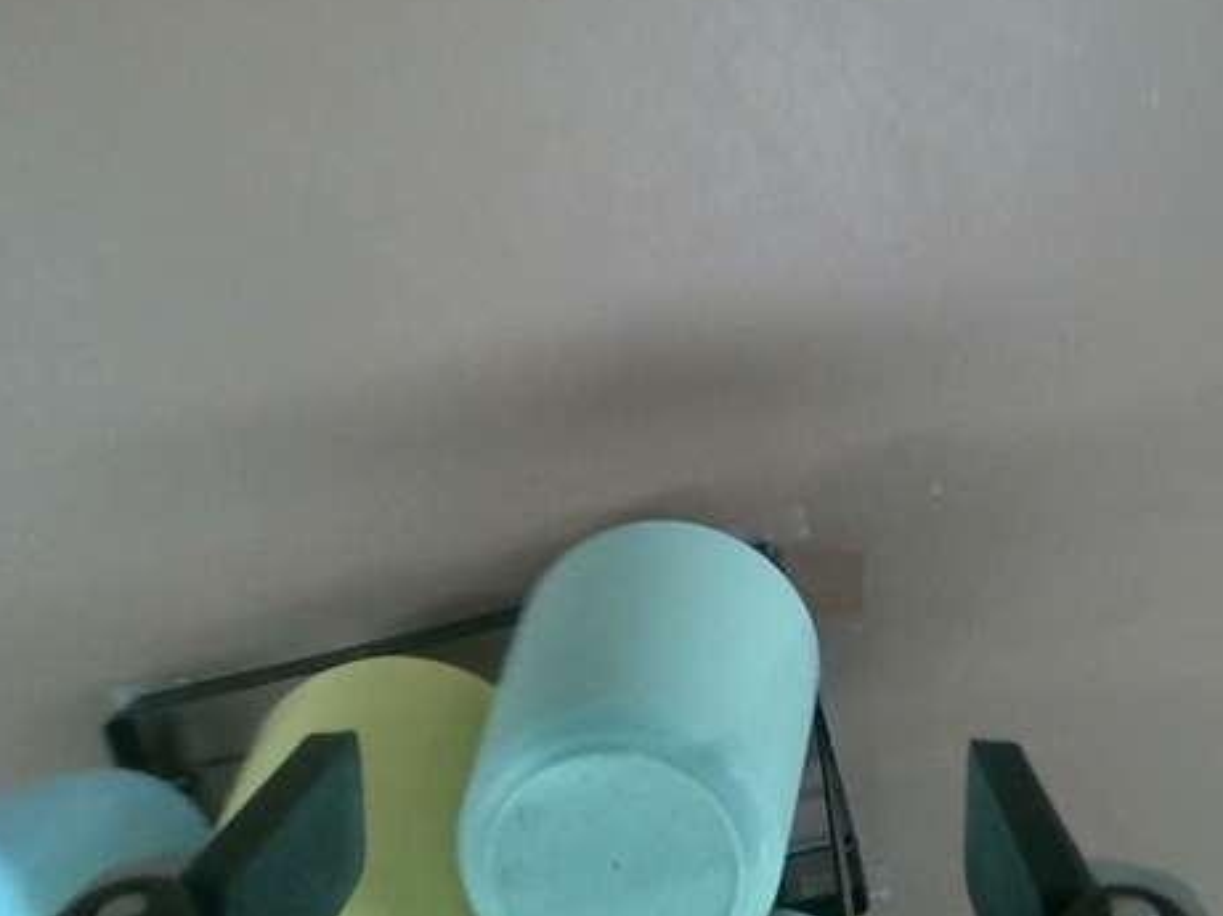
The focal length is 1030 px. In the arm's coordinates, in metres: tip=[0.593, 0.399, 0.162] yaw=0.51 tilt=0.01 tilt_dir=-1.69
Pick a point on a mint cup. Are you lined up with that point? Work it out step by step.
Mint cup: at (643, 797)
Going straight down, the gripper lands at: (683, 693)
Gap right in the picture ≈ -0.007 m
Gap up in the picture ≈ -0.014 m
Picture right, in the arm's axes = (cos(yaw), sin(yaw)) = (cos(0.51), sin(0.51)) = (0.873, 0.488)
Picture up, in the arm's axes = (-sin(yaw), cos(yaw)) = (-0.488, 0.873)
Move = gap right * picture right + gap up * picture up = -0.007 * (0.873, 0.488) + (-0.014) * (-0.488, 0.873) = (0.001, -0.016) m
Goal = tip + move = (0.593, 0.399) + (0.001, -0.016) = (0.594, 0.383) m
Distance to move = sqrt(0.001^2 + (-0.016)^2) = 0.016 m
Lined up (within 0.02 m)? 0.016 < 0.02, so yes
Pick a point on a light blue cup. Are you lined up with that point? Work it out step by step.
Light blue cup: at (19, 850)
Going straight down, the gripper lands at: (683, 693)
Gap right in the picture ≈ -0.138 m
Gap up in the picture ≈ -0.037 m
Picture right, in the arm's axes = (cos(yaw), sin(yaw)) = (cos(0.51), sin(0.51)) = (0.873, 0.488)
Picture up, in the arm's axes = (-sin(yaw), cos(yaw)) = (-0.488, 0.873)
Move = gap right * picture right + gap up * picture up = -0.138 * (0.873, 0.488) + (-0.037) * (-0.488, 0.873) = (-0.102, -0.100) m
Goal = tip + move = (0.593, 0.399) + (-0.102, -0.100) = (0.491, 0.299) m
Distance to move = sqrt((-0.102)^2 + (-0.100)^2) = 0.143 m
Lined up (within 0.02 m)? 0.143 >= 0.02, so no
